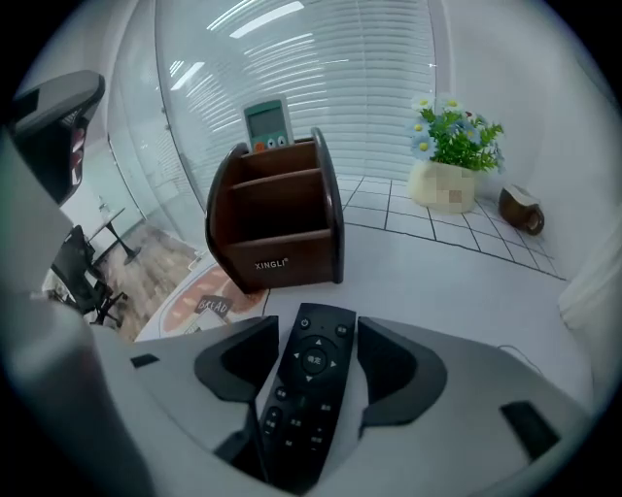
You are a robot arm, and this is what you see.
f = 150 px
brown wooden container visible: yep
white remote (x, y): x=264, y=125
